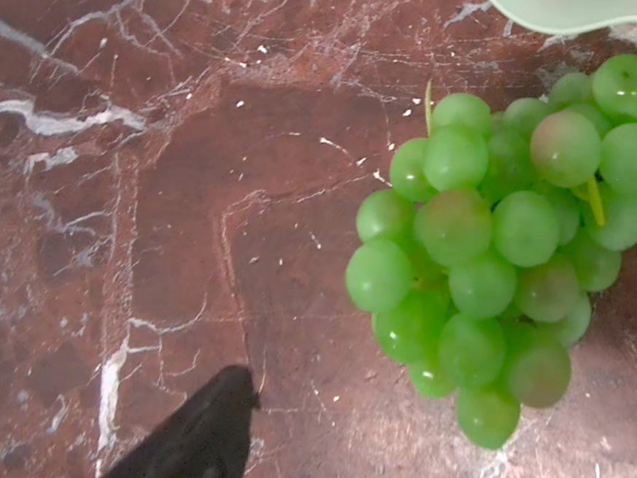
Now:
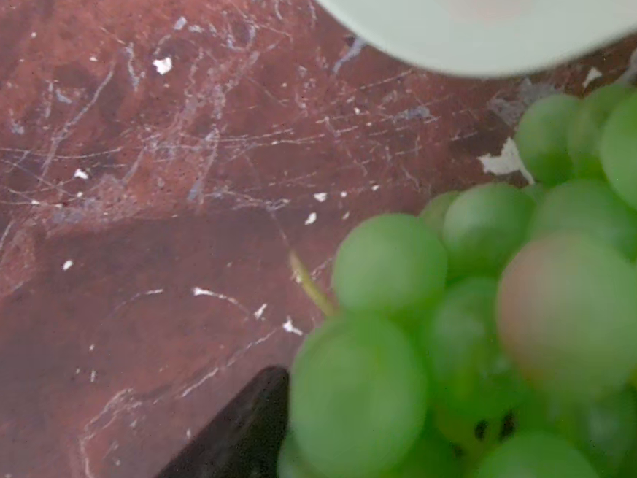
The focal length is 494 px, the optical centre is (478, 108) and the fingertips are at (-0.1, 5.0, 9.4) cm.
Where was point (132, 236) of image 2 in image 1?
[287, 96]
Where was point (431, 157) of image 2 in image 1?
[492, 93]
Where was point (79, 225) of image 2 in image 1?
[253, 81]
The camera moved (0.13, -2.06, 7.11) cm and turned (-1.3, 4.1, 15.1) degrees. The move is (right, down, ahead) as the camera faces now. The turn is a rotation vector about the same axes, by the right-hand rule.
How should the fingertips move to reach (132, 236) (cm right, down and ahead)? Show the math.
Same point in image 1: (287, 96)
Lens distortion: small
With the camera's turn undone = (287, 96) rotated by (1.3, -4.1, -15.1) degrees = (248, 141)
Shift in x = 248 - 132 = 116 px
Pixels from centre = 248 - 478 = -230 px
Depth = (focal length * move right - pixels from centre * move ahead) / shift = (494 * 0.13 - (-230) * 7.11) / 116 = (64.22 - (-1635.3)) / 116 = 1699.52 / 116 = 14.7 cm
Right of the camera: about -10.3 cm
Down from the camera: about 3.6 cm
From the fingertips = (right, down, depth) - fingertips = (-10.3, 3.6, 14.7) - (-0.1, 5.0, 9.4) = (-10.2, -1.4, 5.3) cm
Between the fingers? no
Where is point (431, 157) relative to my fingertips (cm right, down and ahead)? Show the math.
Same point in image 1: (492, 93)
Lens distortion: small
With the camera's turn undone = (492, 93) rotated by (1.3, -4.1, -15.1) degrees = (451, 83)
Shift in y = 83 - 157 = -74 px
Pixels from centre = 83 - 108 = -25 px
Depth = (focal length * move down - pixels from centre * move ahead) / shift = (494 * (-2.06) - (-25) * 7.11) / (-74) = (-1017.64 - (-177.75)) / (-74) = -839.89 / (-74) = 11.3 cm
Right of the camera = (x - centre x) * depth / focal length = (431 - 478) * 11.3 / 494 = -1.1 cm
Down from the camera = (y - centre y) * depth / focal length = (157 - 108) * 11.3 / 494 = 1.1 cm
From the fingertips = (right, down, depth) - fingertips = (-1.1, 1.1, 11.3) - (-0.1, 5.0, 9.4) = (-1.0, -3.9, 1.9) cm
Between the fingers? no
